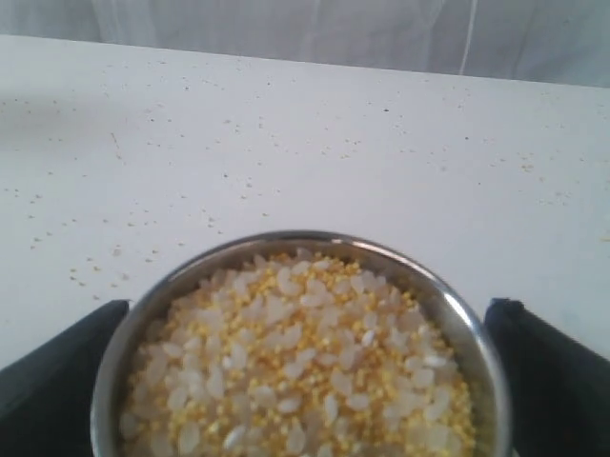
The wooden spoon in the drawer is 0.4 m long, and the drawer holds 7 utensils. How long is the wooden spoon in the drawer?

The wooden spoon is 0.4 m long.

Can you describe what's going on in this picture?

A round, shiny metal container filled with a mix of small yellow grains and larger whitish ones sits in the foreground, with a dark shape on either side of it. Behind it is a white surface with small bits scattered across it, and a pale grey backdrop lies beyond.

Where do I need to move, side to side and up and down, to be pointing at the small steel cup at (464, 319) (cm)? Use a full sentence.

The alignment correction needed for the small steel cup at (464, 319) in the end effector's frame is 2.9 centimetres right and 2.0 centimetres up.

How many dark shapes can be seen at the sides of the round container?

There are two, one on each side.

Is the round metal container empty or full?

Full of small grains

